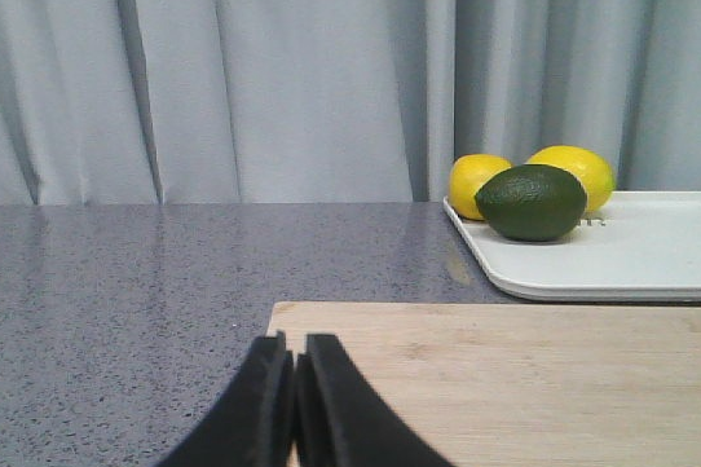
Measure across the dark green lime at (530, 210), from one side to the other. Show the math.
True size ≈ 6.2 cm
Opposite edges: (530, 164), (530, 239)
Apparent size = 239 − 164 = 75 px
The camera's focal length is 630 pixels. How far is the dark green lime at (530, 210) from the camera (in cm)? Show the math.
Distance = focal length × true size / apparent size = 630 × 6.2 / 75 = 52.1 cm
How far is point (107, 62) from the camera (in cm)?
66.3
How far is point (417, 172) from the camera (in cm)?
70.4
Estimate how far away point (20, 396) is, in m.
0.330
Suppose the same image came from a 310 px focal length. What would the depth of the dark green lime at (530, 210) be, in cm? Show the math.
Distance = focal length × true size / apparent size = 310 × 6.2 / 75 = 25.6 cm
